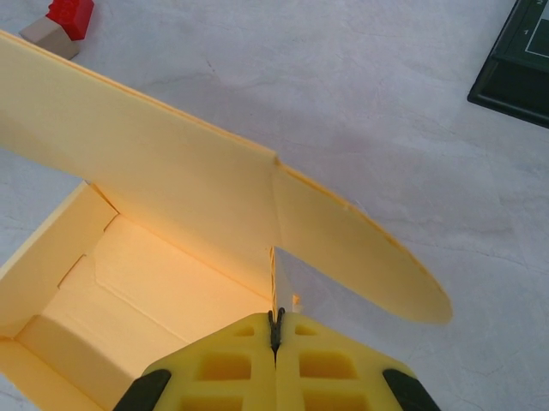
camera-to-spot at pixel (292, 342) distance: 7.2 cm
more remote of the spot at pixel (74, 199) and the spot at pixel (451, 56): The spot at pixel (451, 56)
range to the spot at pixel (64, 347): 20.5 cm
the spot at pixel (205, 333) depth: 20.4 cm
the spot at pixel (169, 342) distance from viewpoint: 20.3 cm
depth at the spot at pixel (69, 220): 20.6 cm
